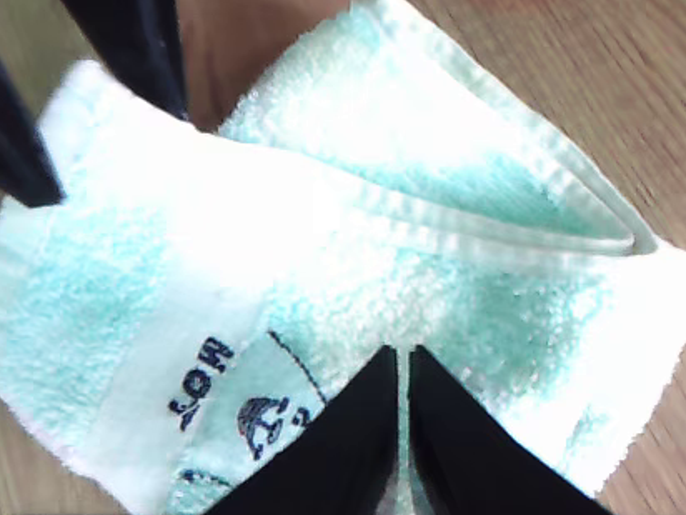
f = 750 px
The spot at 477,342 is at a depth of 14.8 centimeters.
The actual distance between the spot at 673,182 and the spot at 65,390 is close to 15.2 centimeters.
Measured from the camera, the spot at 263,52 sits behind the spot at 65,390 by 4.5 centimeters.
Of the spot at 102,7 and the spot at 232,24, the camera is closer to the spot at 102,7.
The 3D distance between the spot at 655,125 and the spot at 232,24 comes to 12.3 centimeters.
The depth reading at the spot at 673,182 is 18.5 centimeters.
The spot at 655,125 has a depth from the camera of 18.9 centimeters.
